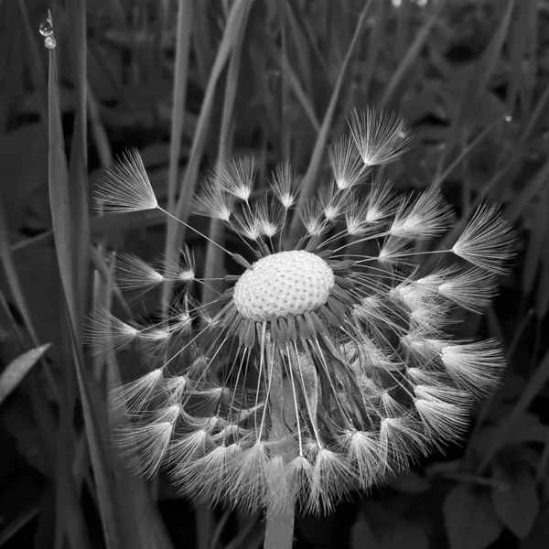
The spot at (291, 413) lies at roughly 12 centimetres from the camera.
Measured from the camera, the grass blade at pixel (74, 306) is 14 centimetres away.
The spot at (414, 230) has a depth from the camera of 14 centimetres.
